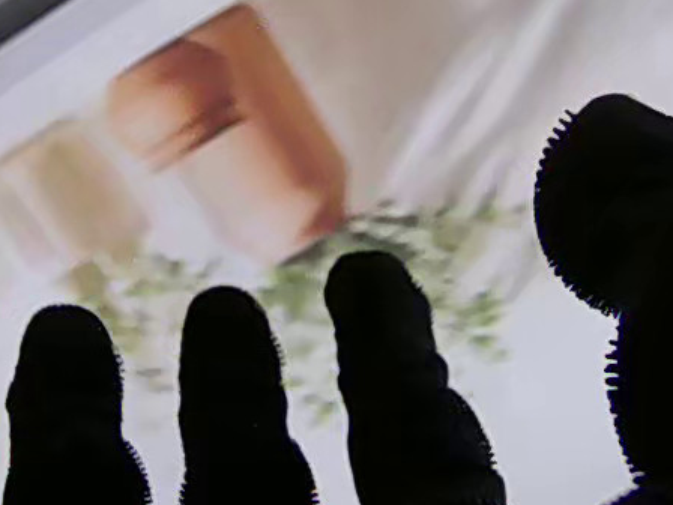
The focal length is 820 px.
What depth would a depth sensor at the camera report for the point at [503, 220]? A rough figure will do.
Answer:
Its depth is about 0.46 m.
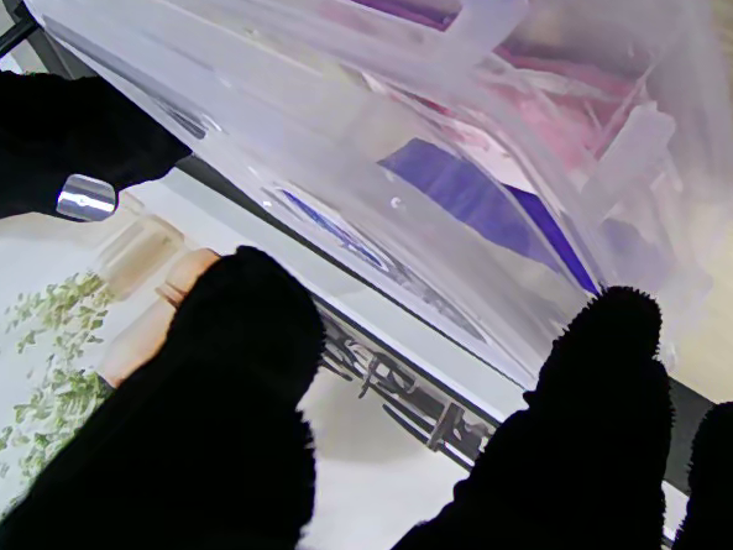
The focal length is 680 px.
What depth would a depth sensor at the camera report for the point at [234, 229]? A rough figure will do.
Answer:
Its depth is about 0.68 m.
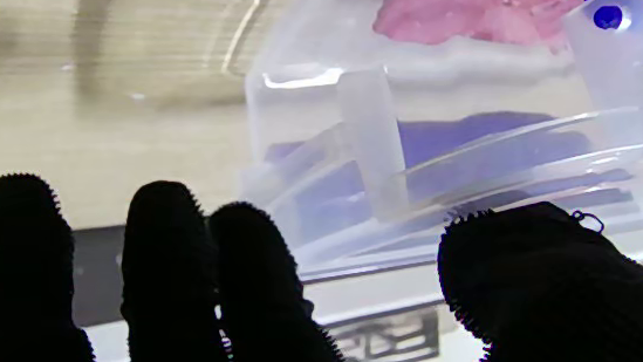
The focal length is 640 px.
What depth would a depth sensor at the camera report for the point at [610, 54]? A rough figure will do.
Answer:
Its depth is about 0.11 m.
